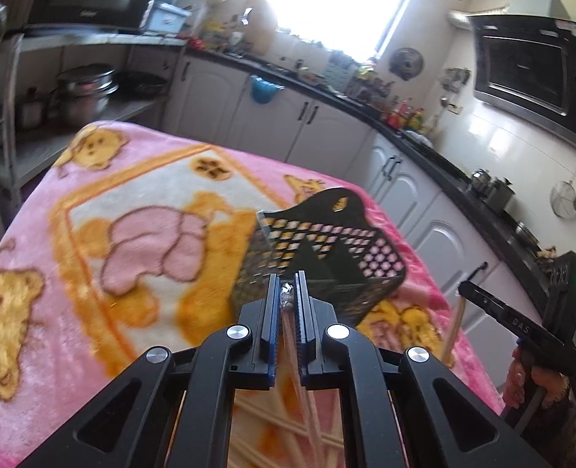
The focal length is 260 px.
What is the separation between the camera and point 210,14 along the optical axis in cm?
134.4

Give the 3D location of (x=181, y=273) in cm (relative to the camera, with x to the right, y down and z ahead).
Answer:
(-12.8, 4.9, 29.2)

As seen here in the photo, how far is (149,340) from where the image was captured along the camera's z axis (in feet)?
0.70

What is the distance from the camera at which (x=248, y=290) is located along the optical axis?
9.91 inches

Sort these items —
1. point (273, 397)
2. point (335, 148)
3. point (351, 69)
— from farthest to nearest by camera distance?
point (351, 69) > point (335, 148) > point (273, 397)

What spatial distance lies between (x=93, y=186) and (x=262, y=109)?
1283 millimetres

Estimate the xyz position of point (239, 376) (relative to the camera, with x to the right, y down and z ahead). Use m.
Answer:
(-0.014, 0.042, 0.067)

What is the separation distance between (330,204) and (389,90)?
6.591ft

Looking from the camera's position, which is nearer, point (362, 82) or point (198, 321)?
point (198, 321)

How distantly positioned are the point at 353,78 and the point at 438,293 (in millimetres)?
1857

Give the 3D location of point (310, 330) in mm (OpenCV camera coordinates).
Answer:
(8, 33, 83)

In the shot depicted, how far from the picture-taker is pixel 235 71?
4.113 ft

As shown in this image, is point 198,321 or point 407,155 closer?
point 198,321

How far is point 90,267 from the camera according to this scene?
0.23 meters

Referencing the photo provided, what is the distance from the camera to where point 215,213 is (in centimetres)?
40.5

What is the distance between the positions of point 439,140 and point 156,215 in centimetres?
192.4

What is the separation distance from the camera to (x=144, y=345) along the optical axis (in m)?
0.21

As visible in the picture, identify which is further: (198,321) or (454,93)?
(454,93)

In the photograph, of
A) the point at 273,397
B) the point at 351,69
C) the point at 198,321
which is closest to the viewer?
the point at 273,397

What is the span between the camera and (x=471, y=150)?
128.6 cm

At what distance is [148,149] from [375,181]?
3.827 ft

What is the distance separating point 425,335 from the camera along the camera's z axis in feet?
1.26

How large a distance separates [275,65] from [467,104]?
4.855ft
